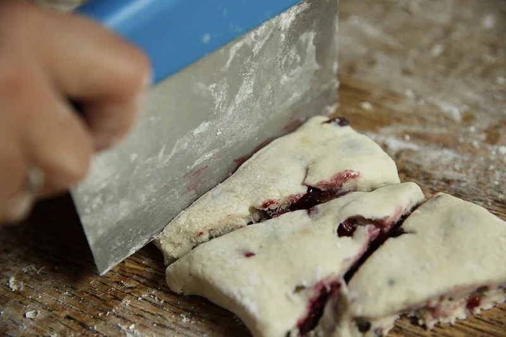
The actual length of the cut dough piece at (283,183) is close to 4 in.
